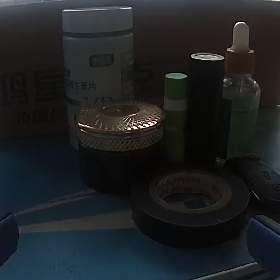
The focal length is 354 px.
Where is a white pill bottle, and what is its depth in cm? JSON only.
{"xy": [97, 52], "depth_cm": 24.0}
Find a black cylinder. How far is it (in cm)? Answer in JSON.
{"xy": [206, 106], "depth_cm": 22.8}
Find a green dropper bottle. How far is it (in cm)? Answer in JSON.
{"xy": [241, 96], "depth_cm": 23.2}
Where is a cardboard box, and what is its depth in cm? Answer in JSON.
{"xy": [19, 67], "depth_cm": 27.6}
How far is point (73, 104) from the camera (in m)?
0.262
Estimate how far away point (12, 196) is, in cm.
21.5
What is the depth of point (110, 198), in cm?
21.5
